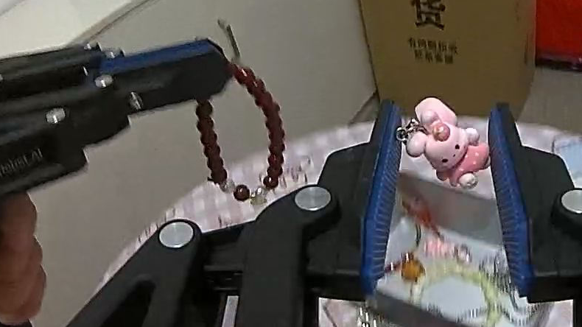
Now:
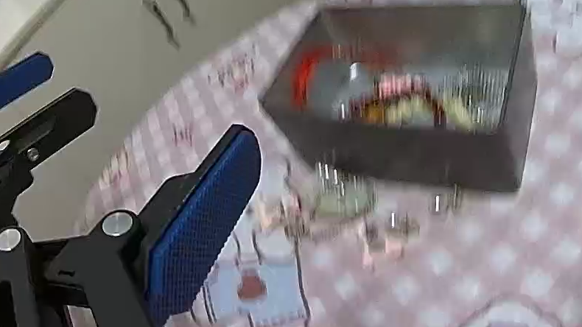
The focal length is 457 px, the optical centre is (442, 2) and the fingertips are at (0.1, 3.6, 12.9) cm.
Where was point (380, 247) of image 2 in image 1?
out of view
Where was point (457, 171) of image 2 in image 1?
out of view
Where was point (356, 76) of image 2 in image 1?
[404, 228]
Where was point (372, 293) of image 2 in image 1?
out of view
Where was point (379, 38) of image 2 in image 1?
[429, 198]
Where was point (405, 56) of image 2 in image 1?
[451, 219]
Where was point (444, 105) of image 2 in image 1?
[483, 280]
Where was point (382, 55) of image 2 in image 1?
[430, 214]
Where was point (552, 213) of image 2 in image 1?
out of view
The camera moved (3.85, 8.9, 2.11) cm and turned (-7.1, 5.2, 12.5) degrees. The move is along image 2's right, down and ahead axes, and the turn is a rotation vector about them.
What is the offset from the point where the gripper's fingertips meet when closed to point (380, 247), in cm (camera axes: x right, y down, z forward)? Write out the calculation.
In image 1: out of view, so can't triangulate
Depth ≈ 22.3 cm
Right of the camera ≈ -3.4 cm
Down from the camera ≈ 13.5 cm
From the fingertips = (right, down, depth) - fingertips = (-3.4, 13.5, 22.3) - (0.1, 3.6, 12.9) = (-3.5, 9.9, 9.4) cm
Would the fingertips close on that exact spot? no
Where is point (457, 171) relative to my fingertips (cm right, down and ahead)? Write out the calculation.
In image 1: out of view, so can't triangulate
Depth ≈ 22.7 cm
Right of the camera ≈ 0.8 cm
Down from the camera ≈ 8.9 cm
From the fingertips = (right, down, depth) - fingertips = (0.8, 8.9, 22.7) - (0.1, 3.6, 12.9) = (0.7, 5.3, 9.8) cm
Would the fingertips close on that exact spot? no
